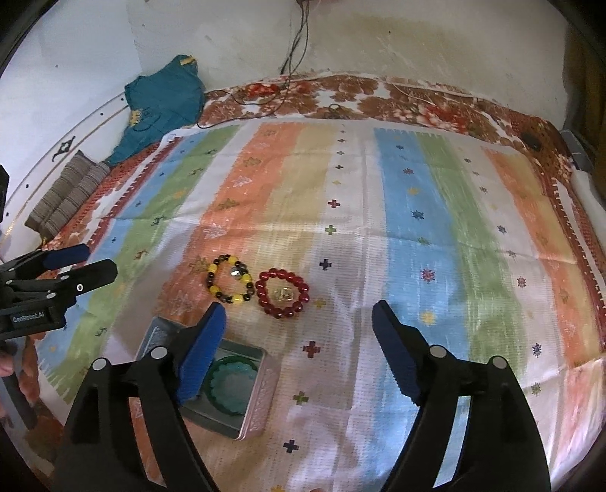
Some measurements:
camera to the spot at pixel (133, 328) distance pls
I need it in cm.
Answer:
about 26.4 cm
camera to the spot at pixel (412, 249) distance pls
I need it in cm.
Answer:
about 31.1 cm
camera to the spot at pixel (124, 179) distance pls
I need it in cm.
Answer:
about 56.6 cm
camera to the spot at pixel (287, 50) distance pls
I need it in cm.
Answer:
about 67.8 cm
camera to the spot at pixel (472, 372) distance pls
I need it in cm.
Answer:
about 6.1 cm
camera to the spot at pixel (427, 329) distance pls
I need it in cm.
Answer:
about 24.1 cm
